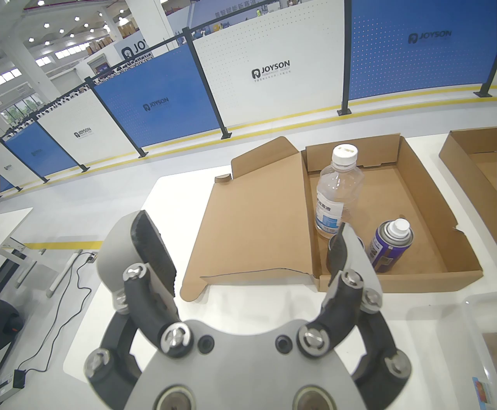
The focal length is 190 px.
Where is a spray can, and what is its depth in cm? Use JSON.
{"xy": [394, 237], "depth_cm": 23.2}
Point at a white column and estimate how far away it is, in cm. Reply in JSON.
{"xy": [149, 14], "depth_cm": 218.1}
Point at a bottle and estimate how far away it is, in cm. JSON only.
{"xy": [340, 181], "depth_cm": 25.3}
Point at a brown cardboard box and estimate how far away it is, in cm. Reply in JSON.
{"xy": [258, 231], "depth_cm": 37.2}
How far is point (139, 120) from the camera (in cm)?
252.2
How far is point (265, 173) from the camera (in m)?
0.472
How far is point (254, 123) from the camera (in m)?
2.382
